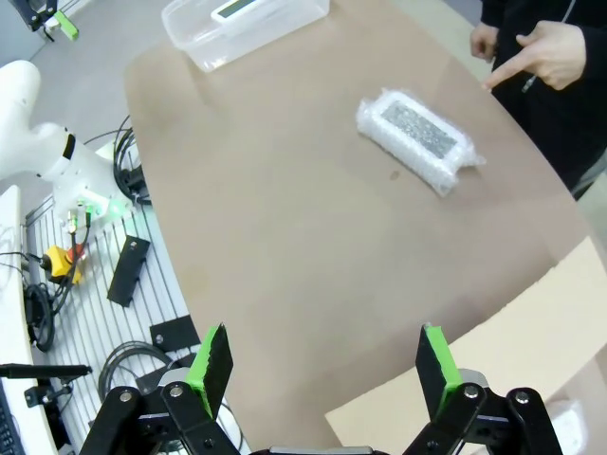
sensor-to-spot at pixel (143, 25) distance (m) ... 2.164
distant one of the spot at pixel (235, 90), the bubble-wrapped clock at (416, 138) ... spot at pixel (235, 90)
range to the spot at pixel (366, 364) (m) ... 0.412
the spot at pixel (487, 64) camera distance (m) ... 1.430
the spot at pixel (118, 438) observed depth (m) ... 0.074
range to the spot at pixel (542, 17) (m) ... 0.387
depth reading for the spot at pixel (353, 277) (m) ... 0.449
